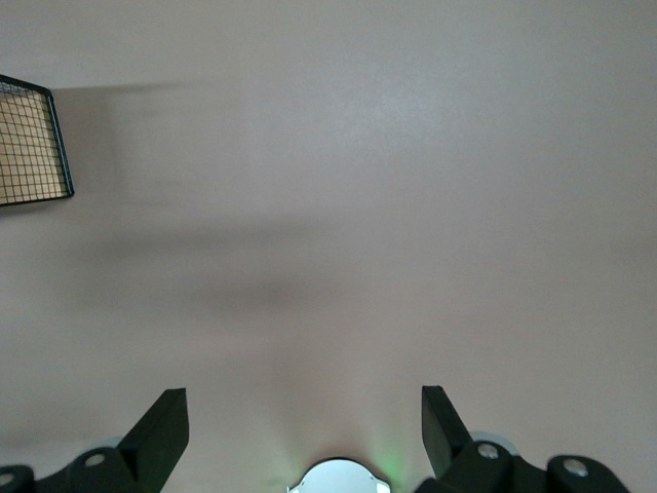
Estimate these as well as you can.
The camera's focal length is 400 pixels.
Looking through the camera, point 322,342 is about 673 millimeters away.
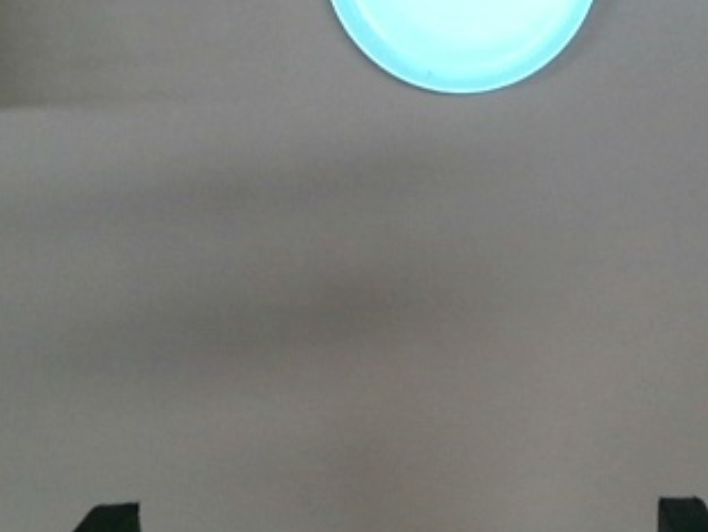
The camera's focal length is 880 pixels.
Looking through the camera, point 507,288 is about 637 millimeters away.
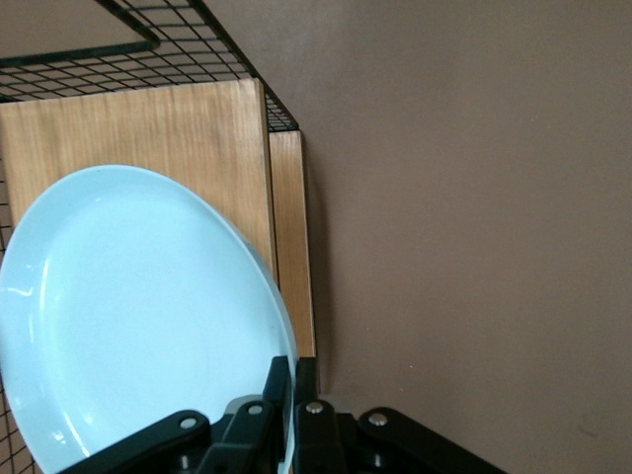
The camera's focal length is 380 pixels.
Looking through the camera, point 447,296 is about 357 millimeters away.
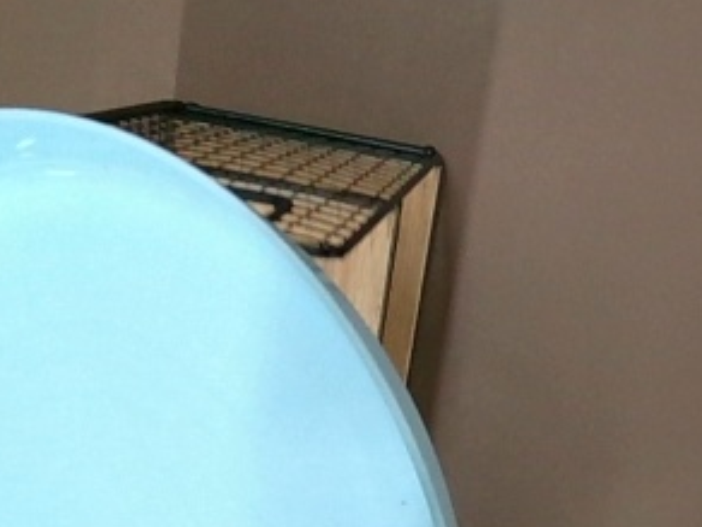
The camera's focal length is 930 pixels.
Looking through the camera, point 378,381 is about 150 millimeters away.
